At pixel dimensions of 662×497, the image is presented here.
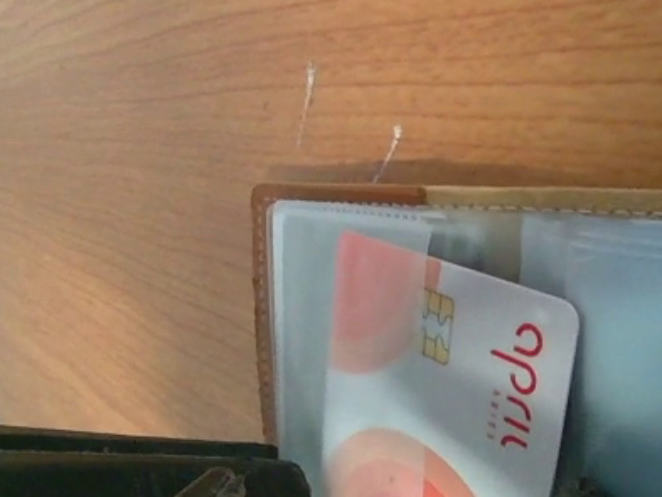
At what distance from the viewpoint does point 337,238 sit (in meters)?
0.125

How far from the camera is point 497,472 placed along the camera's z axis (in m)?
0.096

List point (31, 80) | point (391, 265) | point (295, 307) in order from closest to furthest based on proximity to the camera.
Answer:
point (391, 265) < point (295, 307) < point (31, 80)

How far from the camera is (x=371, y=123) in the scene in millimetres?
133

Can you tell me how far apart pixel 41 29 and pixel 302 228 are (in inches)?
9.31

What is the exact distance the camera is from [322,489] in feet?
0.439

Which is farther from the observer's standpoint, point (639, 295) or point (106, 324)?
point (106, 324)

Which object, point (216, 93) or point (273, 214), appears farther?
point (216, 93)

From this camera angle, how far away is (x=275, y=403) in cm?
15.0

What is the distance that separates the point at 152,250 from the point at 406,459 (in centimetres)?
13.9

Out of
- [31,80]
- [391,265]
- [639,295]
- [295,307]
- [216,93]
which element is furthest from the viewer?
[31,80]

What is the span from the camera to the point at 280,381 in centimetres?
14.7

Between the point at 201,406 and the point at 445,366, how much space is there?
11.9 cm

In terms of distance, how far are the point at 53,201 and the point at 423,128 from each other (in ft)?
0.785

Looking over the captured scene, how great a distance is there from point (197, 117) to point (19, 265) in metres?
0.223

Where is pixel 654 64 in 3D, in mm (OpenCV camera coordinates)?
(44, -25, 86)

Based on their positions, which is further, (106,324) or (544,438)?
(106,324)

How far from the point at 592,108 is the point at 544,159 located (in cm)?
1.1

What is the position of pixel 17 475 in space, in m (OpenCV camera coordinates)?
(-0.050, 0.037, 0.109)

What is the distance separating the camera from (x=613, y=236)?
0.262 feet

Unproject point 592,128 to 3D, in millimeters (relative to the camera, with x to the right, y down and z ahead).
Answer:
(38, -18, 94)

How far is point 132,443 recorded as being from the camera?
151 millimetres

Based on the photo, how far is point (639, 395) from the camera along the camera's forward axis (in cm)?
7.8
